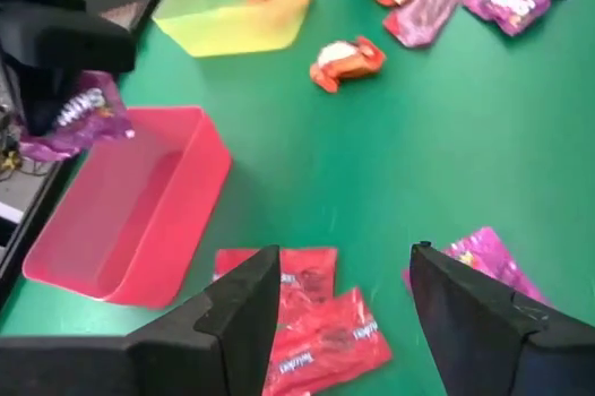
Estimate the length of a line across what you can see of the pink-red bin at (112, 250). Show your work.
Actual size ~ 13.5 cm
Edge pixels: (76, 177), (203, 230)
Size in the image = sqrt((203 - 76)**2 + (230 - 177)**2) = 138 px
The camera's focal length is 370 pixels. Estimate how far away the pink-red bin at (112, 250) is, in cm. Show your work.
Depth = focal length * actual size / size in the image = 370 * 13.5 / 138 = 36.2 cm
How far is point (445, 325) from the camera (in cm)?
8.4
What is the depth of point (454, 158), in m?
0.297
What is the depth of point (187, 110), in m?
0.343
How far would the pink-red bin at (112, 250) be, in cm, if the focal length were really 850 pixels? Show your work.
Depth = focal length * actual size / size in the image = 850 * 13.5 / 138 = 83.2 cm
